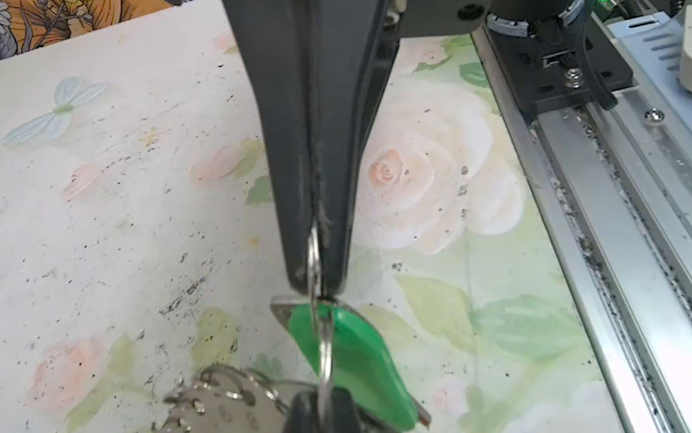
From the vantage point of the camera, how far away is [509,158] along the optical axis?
32.1cm

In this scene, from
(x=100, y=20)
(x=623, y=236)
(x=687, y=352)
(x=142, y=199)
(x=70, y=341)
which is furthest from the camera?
(x=100, y=20)

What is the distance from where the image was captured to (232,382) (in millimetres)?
116

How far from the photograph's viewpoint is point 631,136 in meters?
0.305

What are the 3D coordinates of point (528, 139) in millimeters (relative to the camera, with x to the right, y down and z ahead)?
(114, -47, 326)

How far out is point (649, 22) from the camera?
358mm

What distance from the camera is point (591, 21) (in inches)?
14.29

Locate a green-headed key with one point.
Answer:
(351, 355)

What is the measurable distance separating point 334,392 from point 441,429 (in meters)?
0.160

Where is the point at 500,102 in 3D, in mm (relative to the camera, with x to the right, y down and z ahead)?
(105, -75, 353)

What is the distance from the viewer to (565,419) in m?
0.231

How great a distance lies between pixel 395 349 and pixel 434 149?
0.431ft

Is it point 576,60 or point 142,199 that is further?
point 142,199

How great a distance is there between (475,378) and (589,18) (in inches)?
10.22

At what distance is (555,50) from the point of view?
1.151 feet

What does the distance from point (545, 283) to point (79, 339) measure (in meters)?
0.271

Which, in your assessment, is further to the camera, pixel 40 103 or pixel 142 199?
pixel 40 103

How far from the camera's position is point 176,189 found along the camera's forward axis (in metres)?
0.389
